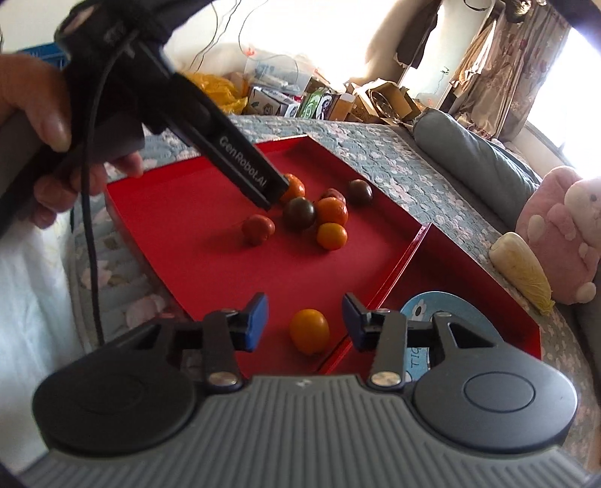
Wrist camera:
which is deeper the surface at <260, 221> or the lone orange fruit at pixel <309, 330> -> Comparing the lone orange fruit at pixel <309, 330> and the surface at <260, 221>, the more distant object is the surface at <260, 221>.
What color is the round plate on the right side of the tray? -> The plate is light blue.
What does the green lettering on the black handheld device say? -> The lettering on the black device is white, not green, and it reads GENROBOT.AI.
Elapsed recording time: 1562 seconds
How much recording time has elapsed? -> The elapsed recording time is 1562 seconds.
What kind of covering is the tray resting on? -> A floral-patterned fabric
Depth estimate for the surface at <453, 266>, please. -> The camera is separated from the surface at <453, 266> by 324 millimeters.
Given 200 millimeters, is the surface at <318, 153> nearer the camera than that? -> nope
